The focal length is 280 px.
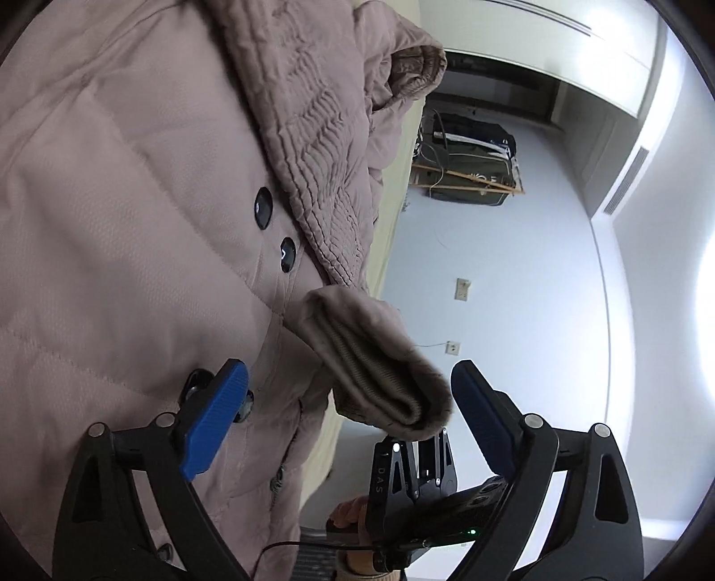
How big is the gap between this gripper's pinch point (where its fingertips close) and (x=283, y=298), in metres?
0.085

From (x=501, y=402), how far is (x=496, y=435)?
0.013 m

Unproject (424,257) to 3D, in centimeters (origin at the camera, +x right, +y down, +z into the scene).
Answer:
(56.5, -23.8, 200.7)

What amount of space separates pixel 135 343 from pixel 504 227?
2.448m

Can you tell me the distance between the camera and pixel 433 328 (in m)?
1.771

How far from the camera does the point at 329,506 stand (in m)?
1.321

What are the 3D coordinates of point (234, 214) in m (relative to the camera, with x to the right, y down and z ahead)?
(-0.057, -0.038, 0.128)

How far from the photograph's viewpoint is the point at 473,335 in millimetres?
1713

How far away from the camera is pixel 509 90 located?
101.75 inches

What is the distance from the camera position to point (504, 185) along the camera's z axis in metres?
1.955

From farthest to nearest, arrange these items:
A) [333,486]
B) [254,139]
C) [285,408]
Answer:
[333,486], [285,408], [254,139]

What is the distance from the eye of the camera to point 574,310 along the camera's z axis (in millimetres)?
1644

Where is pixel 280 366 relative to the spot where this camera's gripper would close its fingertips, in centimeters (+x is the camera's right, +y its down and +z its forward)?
(-5.2, 2.5, 7.4)

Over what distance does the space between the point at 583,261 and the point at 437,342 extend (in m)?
1.604

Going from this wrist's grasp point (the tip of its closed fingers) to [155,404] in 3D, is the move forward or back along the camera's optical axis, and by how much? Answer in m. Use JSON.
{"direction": "back", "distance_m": 0.039}

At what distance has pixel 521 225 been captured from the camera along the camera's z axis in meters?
2.007

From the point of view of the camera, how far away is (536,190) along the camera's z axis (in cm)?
214.8

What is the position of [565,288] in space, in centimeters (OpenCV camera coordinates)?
(173.9, -0.6, 172.5)

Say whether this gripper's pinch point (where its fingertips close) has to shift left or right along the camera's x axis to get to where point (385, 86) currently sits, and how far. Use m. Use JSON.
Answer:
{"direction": "right", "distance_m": 0.057}

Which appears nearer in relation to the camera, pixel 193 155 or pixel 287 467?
pixel 193 155

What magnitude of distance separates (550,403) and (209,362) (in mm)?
2088

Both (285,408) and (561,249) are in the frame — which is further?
(561,249)

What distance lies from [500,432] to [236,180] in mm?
155

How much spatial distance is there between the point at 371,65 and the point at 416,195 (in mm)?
2196

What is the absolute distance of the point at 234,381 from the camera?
10.4 centimetres

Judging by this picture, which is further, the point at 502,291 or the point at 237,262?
the point at 502,291

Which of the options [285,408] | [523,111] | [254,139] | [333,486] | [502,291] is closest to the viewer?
[254,139]
